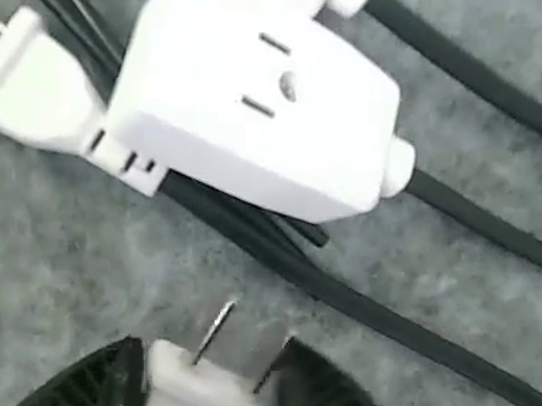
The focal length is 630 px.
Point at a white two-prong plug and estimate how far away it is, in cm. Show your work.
Location: (30, 92)
Endpoints: (2, 131), (80, 64)
Size in the image = √((80 - 2)² + (131 - 64)²) = 103 px
True size ≈ 1.9 cm
Depth = focal length × true size / size in the image = 630 × 1.9 / 103 = 11.6 cm
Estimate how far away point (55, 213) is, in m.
0.128
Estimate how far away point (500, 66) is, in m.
0.134
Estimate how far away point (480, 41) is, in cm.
13.3
